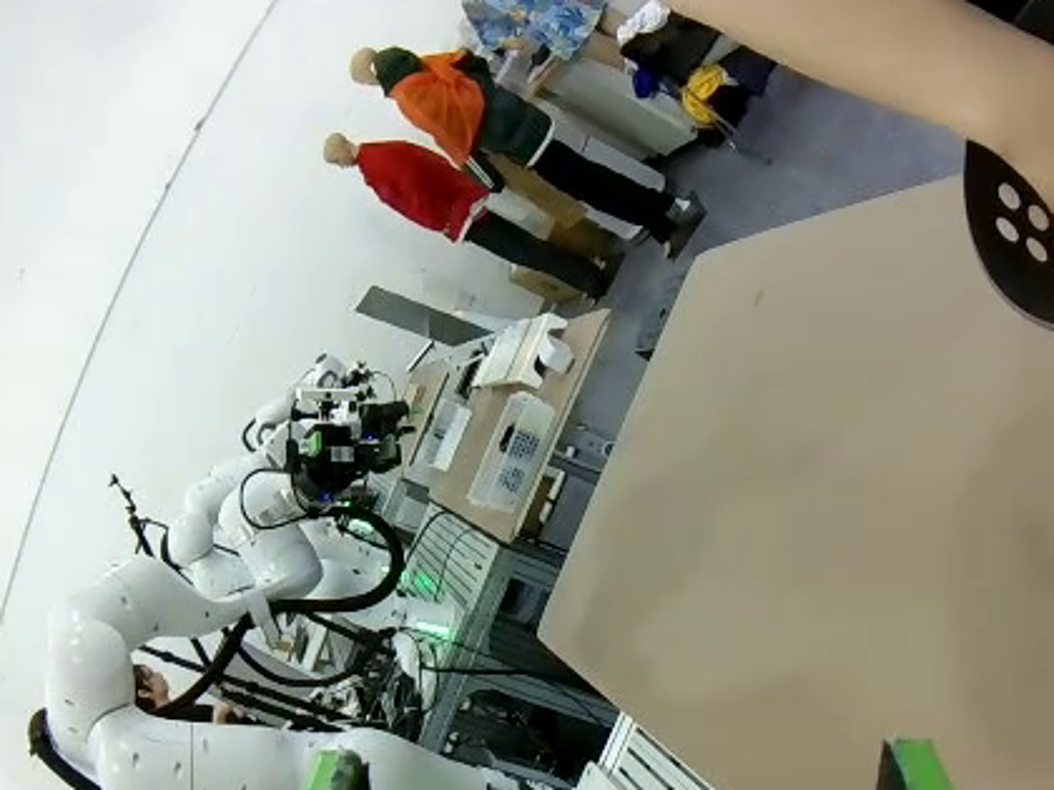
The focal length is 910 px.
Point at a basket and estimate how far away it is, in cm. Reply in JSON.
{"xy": [513, 462], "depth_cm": 249.6}
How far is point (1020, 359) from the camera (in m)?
0.611
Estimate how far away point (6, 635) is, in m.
3.961
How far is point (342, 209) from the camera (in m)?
4.076
